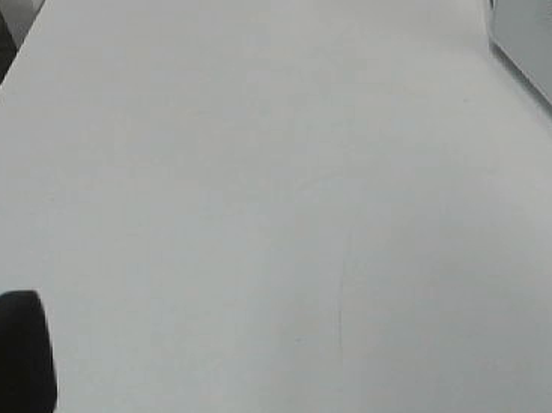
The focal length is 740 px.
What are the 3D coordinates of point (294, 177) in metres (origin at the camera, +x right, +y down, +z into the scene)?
(0.011, -0.017, 0.438)

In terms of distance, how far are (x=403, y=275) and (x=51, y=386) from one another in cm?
28.6

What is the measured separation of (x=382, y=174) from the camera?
1.423ft

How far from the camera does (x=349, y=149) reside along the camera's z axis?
0.45 meters

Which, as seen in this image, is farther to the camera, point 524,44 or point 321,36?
point 321,36

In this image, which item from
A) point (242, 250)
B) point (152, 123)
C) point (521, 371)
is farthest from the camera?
point (152, 123)

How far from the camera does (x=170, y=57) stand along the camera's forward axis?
19.92 inches

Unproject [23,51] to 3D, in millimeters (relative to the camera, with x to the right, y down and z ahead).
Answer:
(-173, -107, 521)

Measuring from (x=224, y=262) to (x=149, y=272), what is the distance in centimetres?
4.0

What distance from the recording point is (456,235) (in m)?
0.41

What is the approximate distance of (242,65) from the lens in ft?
1.63

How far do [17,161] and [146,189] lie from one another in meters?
0.09

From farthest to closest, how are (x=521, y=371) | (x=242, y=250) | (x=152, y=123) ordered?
(x=152, y=123) → (x=242, y=250) → (x=521, y=371)

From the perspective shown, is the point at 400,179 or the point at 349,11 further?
the point at 349,11

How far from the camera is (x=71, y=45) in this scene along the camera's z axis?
0.52m

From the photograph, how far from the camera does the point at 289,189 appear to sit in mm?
434

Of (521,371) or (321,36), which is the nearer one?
(521,371)

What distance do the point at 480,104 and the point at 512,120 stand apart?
0.02m

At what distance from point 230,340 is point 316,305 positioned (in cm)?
4.6

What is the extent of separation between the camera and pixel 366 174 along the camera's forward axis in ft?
1.43

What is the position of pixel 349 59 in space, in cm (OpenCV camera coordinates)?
(4.9, -9.9, 49.1)

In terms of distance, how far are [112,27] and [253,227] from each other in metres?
0.20

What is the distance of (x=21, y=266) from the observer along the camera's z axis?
42.0 cm
